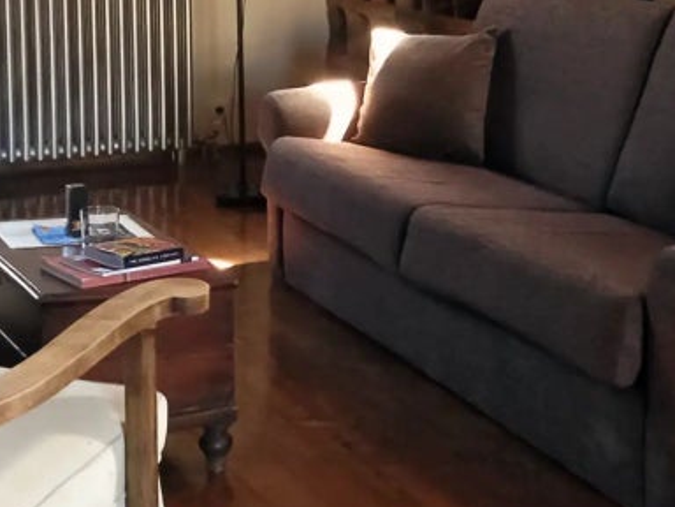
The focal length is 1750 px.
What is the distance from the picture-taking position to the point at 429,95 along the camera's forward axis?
488cm

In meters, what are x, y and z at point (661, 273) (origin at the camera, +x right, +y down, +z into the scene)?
(0.60, 0.04, 3.21)

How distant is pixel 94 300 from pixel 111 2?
349 centimetres

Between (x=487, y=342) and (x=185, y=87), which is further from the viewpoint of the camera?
(x=185, y=87)

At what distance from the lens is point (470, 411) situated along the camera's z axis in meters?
4.10

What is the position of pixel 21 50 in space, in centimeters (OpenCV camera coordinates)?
(-120, -77, 671)

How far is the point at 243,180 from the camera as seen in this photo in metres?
6.42

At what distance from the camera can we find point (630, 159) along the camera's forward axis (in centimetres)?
427

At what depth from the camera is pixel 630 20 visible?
14.7ft

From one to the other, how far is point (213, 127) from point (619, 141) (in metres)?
3.19

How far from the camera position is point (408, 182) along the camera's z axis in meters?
4.53

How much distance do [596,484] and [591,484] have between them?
0.04 meters

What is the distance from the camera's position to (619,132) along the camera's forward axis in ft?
14.4

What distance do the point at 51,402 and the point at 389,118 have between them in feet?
7.52

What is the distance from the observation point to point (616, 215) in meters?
4.29

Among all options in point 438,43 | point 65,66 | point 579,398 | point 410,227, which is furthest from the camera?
point 65,66

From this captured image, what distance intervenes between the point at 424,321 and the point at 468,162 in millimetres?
732

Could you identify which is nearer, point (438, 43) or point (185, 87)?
point (438, 43)

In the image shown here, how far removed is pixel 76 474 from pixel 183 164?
4507 millimetres

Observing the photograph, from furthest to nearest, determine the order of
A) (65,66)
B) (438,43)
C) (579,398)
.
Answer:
(65,66), (438,43), (579,398)

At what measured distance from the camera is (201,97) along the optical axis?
7.30 m

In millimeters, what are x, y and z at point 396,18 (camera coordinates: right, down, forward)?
(210, -833, 6270)

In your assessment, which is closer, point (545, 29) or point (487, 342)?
point (487, 342)
